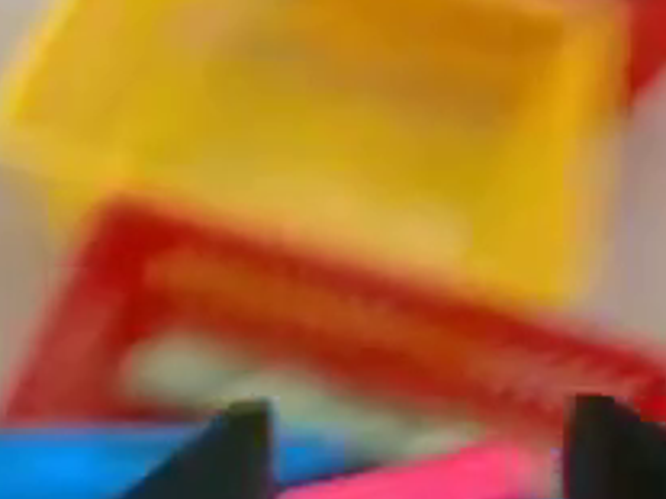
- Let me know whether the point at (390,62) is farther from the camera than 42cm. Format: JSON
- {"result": false}
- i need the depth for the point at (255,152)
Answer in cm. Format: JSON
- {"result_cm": 33.3}
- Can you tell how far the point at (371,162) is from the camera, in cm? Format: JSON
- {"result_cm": 33.8}
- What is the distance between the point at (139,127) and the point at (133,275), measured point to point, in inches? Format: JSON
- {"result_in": 3.8}
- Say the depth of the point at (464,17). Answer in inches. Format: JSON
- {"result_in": 12.4}
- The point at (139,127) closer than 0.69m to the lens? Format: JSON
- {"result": true}
